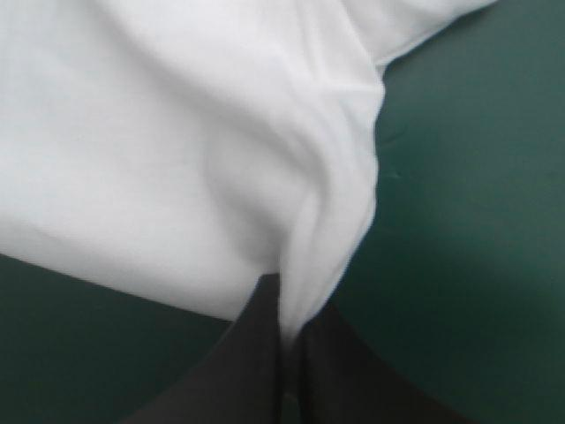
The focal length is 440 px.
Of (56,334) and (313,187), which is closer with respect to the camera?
(313,187)

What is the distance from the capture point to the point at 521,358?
0.396 feet

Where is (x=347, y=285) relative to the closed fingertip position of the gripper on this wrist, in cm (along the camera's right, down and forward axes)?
(1.8, -0.4, 0.6)

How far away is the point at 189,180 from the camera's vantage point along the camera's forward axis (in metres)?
0.135

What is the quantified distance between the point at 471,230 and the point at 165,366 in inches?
4.06

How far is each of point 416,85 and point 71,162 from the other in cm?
10.8

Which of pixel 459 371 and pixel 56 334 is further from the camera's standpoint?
pixel 56 334

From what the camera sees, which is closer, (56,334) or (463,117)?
(463,117)

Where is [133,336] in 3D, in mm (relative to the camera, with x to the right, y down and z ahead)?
(-48, 47, 143)

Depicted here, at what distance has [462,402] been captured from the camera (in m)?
0.125

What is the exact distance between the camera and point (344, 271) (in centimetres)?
12.8

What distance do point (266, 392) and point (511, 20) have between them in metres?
0.106

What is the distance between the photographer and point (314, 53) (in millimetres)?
121

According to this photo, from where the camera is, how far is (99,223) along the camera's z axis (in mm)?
137

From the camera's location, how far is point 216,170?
13.1cm

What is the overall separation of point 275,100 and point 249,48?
0.058 ft

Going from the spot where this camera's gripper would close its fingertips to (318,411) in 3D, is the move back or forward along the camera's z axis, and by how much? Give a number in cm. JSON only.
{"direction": "back", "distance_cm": 5.9}

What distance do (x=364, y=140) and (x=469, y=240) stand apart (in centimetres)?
4.0

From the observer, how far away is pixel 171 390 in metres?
0.068

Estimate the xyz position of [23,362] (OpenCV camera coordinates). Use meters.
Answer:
(-0.090, 0.060, 0.154)

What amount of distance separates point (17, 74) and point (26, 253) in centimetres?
5.9

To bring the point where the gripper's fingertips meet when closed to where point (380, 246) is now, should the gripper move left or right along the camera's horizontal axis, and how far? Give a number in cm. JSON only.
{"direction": "right", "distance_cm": 2.7}

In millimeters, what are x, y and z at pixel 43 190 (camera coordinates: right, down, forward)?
(-76, 0, 141)

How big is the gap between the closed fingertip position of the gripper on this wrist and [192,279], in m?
0.030

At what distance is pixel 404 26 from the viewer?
115mm
